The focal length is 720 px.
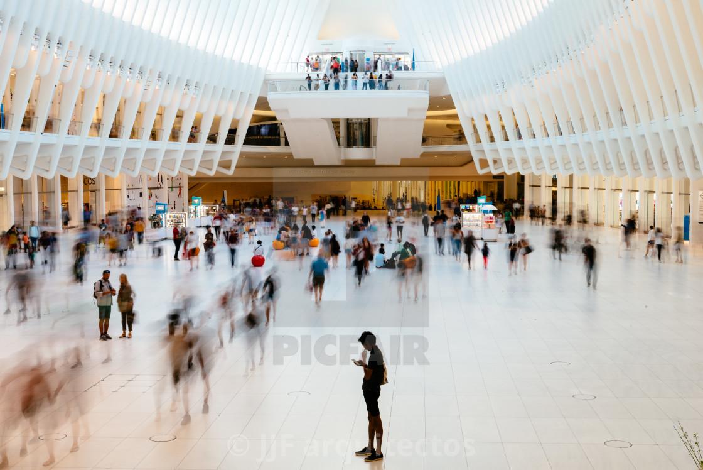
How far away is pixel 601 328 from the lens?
12812 mm

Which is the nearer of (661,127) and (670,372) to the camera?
(670,372)

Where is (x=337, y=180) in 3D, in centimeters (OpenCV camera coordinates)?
(-103, -396, 5272)

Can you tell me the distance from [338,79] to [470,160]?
20.0 meters

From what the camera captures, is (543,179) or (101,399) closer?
(101,399)

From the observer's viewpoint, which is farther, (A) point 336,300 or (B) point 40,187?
(B) point 40,187

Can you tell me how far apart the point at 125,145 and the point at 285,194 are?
24821mm

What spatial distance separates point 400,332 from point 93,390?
5384 millimetres

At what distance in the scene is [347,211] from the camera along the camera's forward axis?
53344 millimetres

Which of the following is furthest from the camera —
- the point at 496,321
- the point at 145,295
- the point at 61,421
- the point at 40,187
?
the point at 40,187

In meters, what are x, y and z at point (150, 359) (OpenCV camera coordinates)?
(-2.97, 1.84, 10.67)

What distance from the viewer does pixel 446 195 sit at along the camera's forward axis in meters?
63.3

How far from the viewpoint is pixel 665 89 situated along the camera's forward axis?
20641 millimetres

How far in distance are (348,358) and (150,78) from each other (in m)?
22.5

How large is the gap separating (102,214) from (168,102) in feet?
27.4

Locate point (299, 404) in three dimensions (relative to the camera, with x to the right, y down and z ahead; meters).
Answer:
(-0.62, 2.03, 8.69)

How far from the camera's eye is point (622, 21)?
21828 millimetres

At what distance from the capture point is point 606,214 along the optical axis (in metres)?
37.4

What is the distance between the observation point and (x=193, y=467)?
6852 mm

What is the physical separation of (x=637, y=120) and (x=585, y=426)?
19179 millimetres

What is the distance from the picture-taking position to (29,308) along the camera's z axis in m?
14.5

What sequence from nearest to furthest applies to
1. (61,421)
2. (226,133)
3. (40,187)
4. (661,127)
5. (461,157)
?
(61,421) → (661,127) → (40,187) → (226,133) → (461,157)

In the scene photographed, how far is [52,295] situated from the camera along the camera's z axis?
1612 cm
